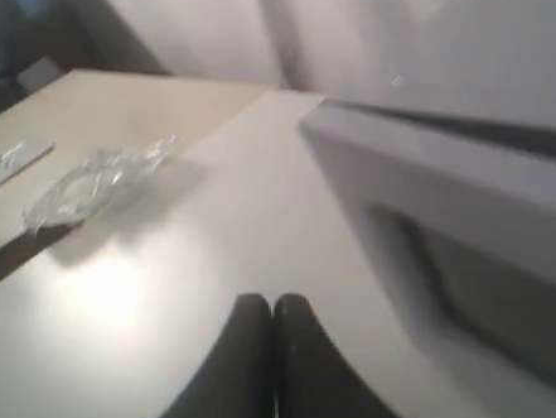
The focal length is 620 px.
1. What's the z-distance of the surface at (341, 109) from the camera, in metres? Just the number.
0.411
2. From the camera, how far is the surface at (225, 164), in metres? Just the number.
1.027
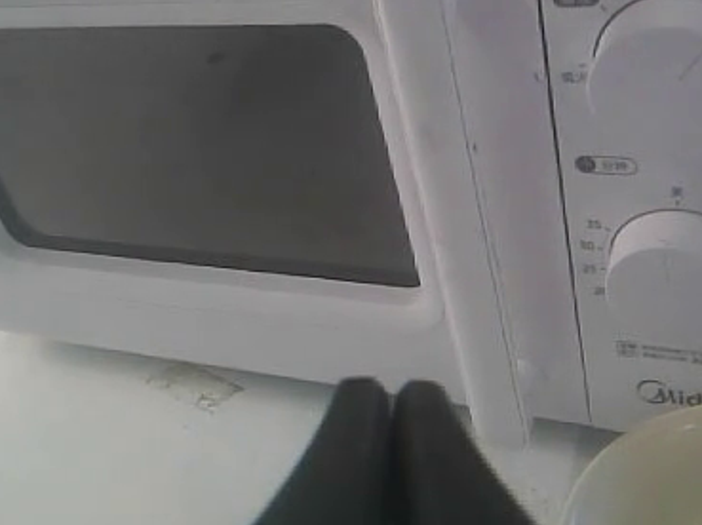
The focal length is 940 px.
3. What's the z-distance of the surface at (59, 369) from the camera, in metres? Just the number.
0.519
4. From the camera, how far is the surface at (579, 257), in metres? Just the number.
0.322
